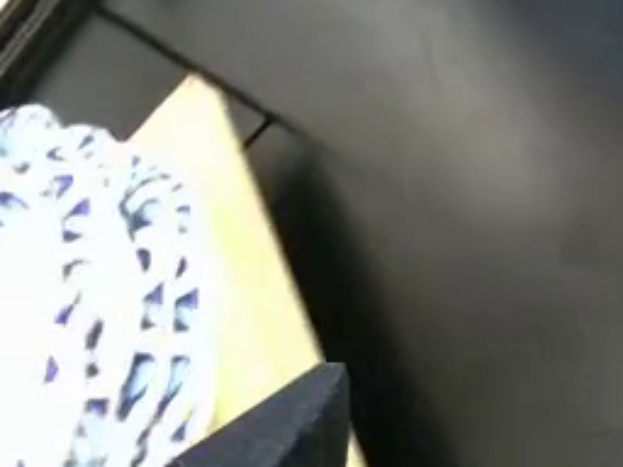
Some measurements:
checking depth order, pixel 181,446 or pixel 332,193 nearer the camera?

pixel 181,446

Check the photo: how much farther is pixel 302,278 than pixel 310,351 in centimeters? Number only.

7.6

I'd like to know the distance between pixel 332,193 and pixel 93,261. I need it in centimeters. Number only.

14.1

How far back from the lens is pixel 378,32 in centimeters? Number only.

38.2

Give the depth of pixel 93,261 relative to the camera. I need it in centimeters. Number only.

24.9

Give me the range from the camera to pixel 495,290. I need it in centimeters. Number only.

28.4

